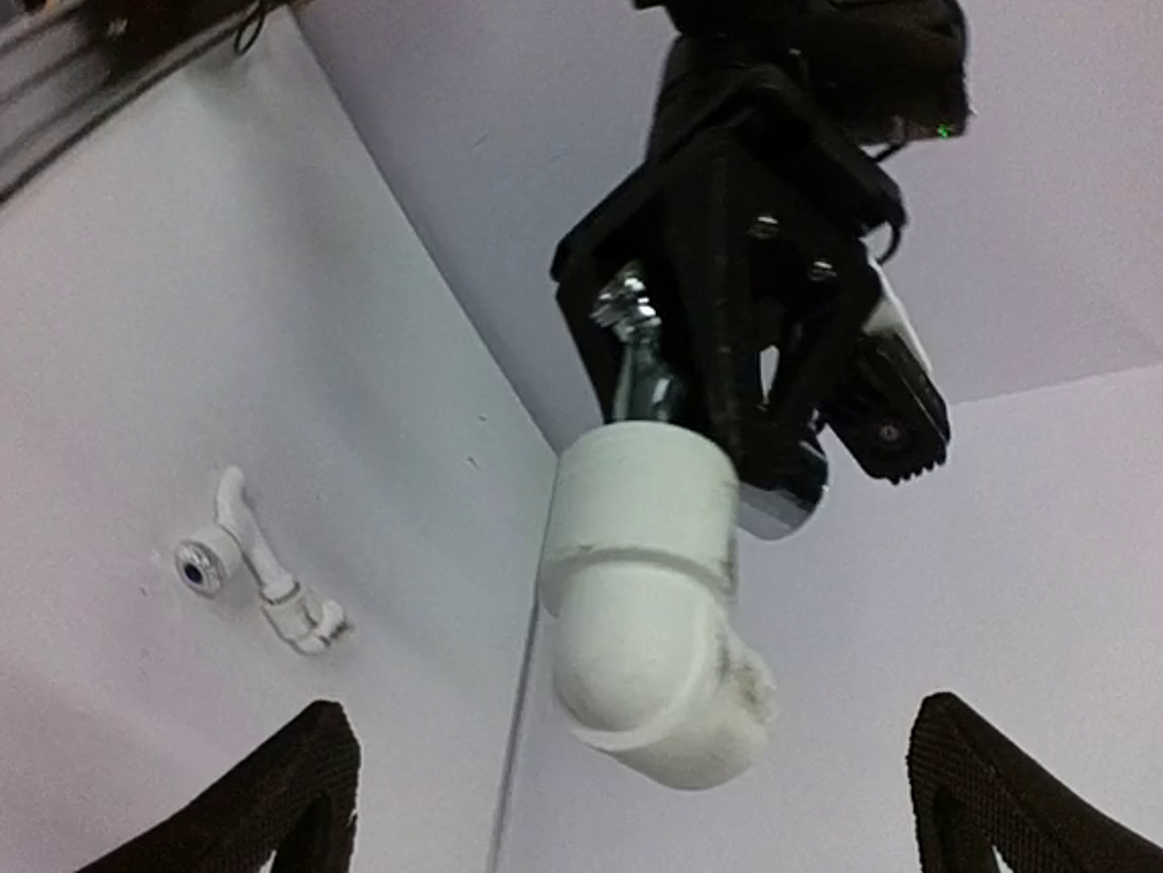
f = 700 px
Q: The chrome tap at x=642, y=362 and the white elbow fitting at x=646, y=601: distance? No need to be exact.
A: 74 millimeters.
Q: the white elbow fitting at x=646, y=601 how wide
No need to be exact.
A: 29 millimeters.
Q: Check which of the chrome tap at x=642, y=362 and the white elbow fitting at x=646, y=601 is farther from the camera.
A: The chrome tap.
